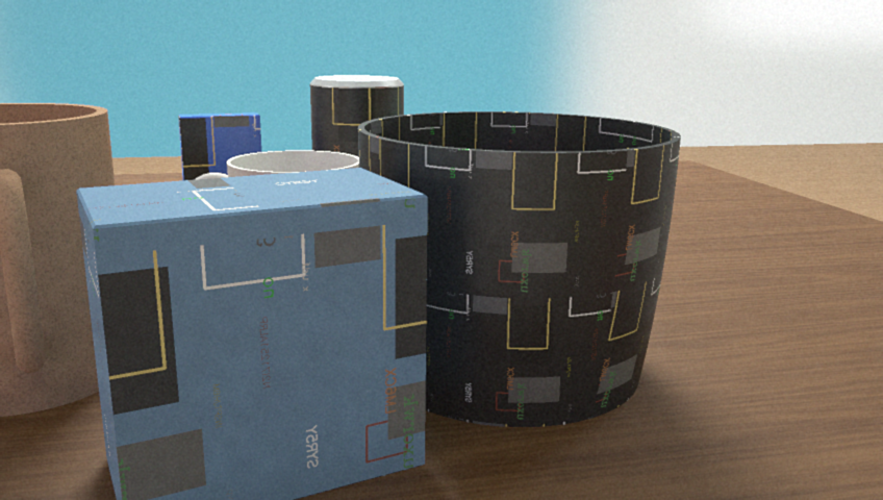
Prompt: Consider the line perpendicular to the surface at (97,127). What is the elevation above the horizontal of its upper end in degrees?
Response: 0 degrees

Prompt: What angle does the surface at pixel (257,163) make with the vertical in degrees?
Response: 1 degree

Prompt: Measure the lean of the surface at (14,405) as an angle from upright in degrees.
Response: 0 degrees

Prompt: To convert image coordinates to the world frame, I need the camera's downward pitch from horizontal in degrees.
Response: 16 degrees

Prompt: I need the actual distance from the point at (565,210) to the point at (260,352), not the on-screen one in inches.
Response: 4.6 in

